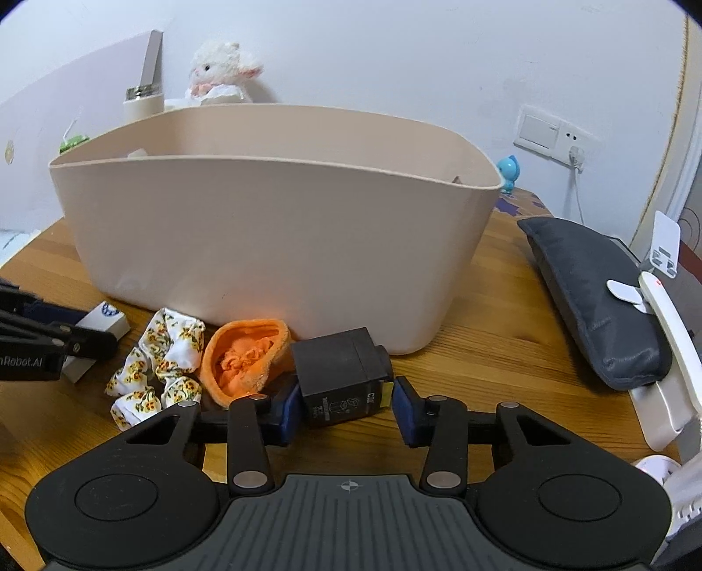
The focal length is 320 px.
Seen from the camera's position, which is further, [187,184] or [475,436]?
[187,184]

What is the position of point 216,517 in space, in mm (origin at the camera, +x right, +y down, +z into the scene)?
(-23, 37, 46)

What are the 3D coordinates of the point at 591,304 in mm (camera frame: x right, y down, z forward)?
(198, -3, 214)

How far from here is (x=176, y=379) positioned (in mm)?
149

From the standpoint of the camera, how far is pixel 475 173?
0.653 ft

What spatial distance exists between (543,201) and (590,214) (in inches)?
5.23

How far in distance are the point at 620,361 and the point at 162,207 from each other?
11.94 inches

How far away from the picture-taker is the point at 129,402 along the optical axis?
5.27 inches

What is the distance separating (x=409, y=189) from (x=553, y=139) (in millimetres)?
614

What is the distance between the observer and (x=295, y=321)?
0.179 metres

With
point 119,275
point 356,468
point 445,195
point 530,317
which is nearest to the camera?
point 445,195

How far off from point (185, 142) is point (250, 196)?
0.821 feet

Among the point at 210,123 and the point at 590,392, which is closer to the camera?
the point at 590,392

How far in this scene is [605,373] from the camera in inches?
6.95

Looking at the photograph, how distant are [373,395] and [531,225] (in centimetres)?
29.8

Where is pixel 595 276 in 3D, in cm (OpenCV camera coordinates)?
(21.8, -2.8, 22.9)

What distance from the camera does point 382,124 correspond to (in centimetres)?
27.6

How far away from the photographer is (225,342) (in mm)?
172

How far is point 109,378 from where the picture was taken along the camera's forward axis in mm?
163

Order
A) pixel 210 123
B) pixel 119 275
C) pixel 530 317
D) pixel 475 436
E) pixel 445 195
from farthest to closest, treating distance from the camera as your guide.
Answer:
pixel 210 123 → pixel 530 317 → pixel 119 275 → pixel 445 195 → pixel 475 436

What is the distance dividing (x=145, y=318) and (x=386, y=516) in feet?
0.716

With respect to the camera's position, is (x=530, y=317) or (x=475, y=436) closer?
(x=475, y=436)

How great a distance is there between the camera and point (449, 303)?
17.8 cm
